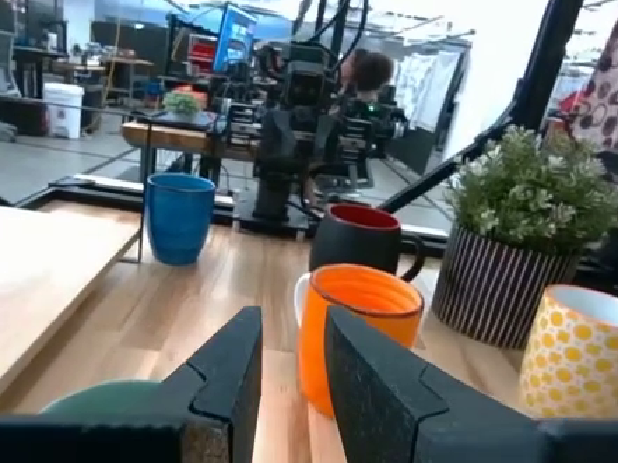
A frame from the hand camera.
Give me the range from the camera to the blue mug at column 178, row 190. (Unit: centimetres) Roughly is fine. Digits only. 54
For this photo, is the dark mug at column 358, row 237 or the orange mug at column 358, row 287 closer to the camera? orange mug
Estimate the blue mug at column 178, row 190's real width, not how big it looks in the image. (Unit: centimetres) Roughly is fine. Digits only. 8
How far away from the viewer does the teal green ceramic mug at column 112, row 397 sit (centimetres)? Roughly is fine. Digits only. 21
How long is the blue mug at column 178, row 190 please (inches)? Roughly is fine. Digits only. 5
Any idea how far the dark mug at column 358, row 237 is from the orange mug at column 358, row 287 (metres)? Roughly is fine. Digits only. 0.11
